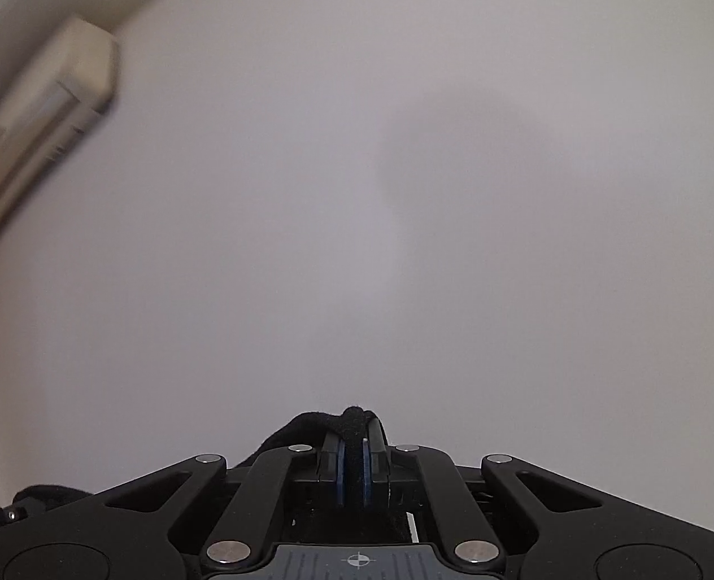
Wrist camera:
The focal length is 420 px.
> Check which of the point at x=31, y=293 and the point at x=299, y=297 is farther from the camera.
The point at x=31, y=293.
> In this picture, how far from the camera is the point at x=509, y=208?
~53.5 centimeters.
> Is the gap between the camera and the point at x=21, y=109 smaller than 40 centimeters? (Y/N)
N.
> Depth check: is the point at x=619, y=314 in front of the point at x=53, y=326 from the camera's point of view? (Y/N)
Y.
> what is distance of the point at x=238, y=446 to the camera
~64.6 centimeters.
